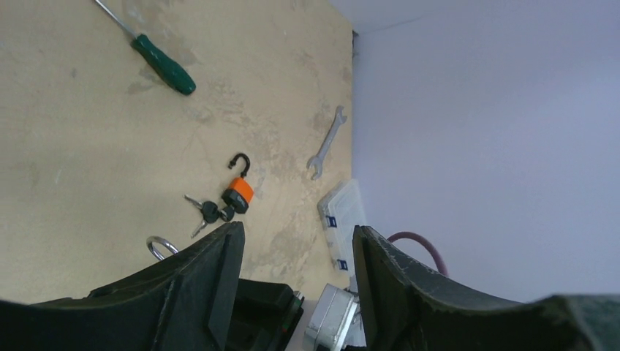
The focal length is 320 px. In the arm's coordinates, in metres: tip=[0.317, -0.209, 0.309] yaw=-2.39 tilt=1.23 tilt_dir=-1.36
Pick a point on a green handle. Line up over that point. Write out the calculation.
Green handle: pixel (173, 74)
Where the gripper would land: (62, 217)
Offset right in the picture ≈ 0.095 m
Offset up in the picture ≈ 0.176 m
Picture right, in the arm's axes = (cos(yaw), sin(yaw)) = (cos(-2.39), sin(-2.39)) = (-0.731, -0.683)
Picture up, in the arm's axes = (-sin(yaw), cos(yaw)) = (0.683, -0.731)
Move = offset right × picture right + offset up × picture up = 0.095 × (-0.731, -0.683) + 0.176 × (0.683, -0.731) = (0.051, -0.194) m
Target = tip + move = (0.317, -0.209) + (0.051, -0.194) = (0.368, -0.403) m
Distance to move = √(0.051² + (-0.194)²) = 0.201 m
Lined up before moving (within 0.02 m)? 0.201 ≥ 0.02, so no
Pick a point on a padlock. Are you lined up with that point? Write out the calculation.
Padlock: pixel (237, 195)
Where the gripper would land: (62, 217)
Offset right in the picture ≈ 0.212 m
Offset up in the picture ≈ 0.029 m
Picture right, in the arm's axes = (cos(yaw), sin(yaw)) = (cos(-2.39), sin(-2.39)) = (-0.731, -0.683)
Picture up, in the arm's axes = (-sin(yaw), cos(yaw)) = (0.683, -0.731)
Move = offset right × picture right + offset up × picture up = 0.212 × (-0.731, -0.683) + 0.029 × (0.683, -0.731) = (-0.135, -0.166) m
Target = tip + move = (0.317, -0.209) + (-0.135, -0.166) = (0.182, -0.375) m
Distance to move = √((-0.135)² + (-0.166)²) = 0.214 m
Lined up (within 0.02 m)? 0.214 ≥ 0.02, so no
